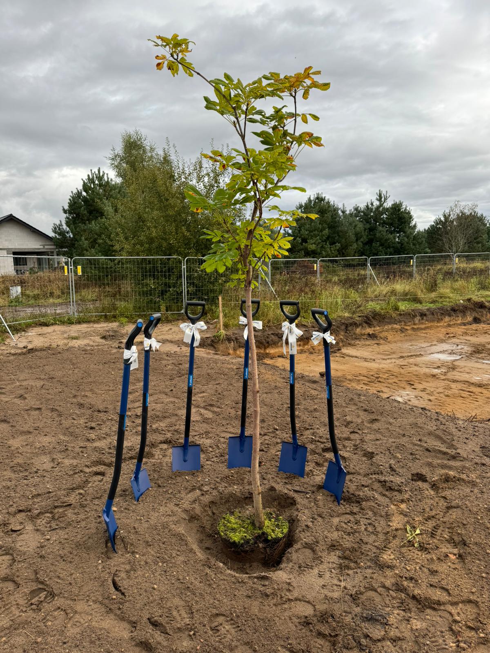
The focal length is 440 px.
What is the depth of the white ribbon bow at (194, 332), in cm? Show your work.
Endpoints: (179, 327), (207, 327)
True size ~ 22.5 cm
Size in pixels = 207 - 179 = 28 px
Depth = focal length * true size / size in pixels = 440 * 22.5 / 28 = 353.6 cm
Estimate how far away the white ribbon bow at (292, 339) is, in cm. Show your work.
Endpoints: (287, 321), (290, 354)
True size ~ 26.4 cm
Size in pixels = sqrt((290 - 287)**2 + (354 - 321)**2) = 33 px
Depth = focal length * true size / size in pixels = 440 * 26.4 / 33 = 352.0 cm
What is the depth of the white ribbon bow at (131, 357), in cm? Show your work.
Endpoints: (132, 345), (134, 369)
True size ~ 14.8 cm
Size in pixels = sqrt((134 - 132)**2 + (369 - 345)**2) = 24 px
Depth = focal length * true size / size in pixels = 440 * 14.8 / 24 = 271.3 cm
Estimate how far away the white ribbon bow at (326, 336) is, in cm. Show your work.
Endpoints: (311, 338), (334, 337)
True size ~ 16.9 cm
Size in pixels = sqrt((334 - 311)**2 + (338 - 337)**2) = 23 px
Depth = focal length * true size / size in pixels = 440 * 16.9 / 23 = 323.3 cm
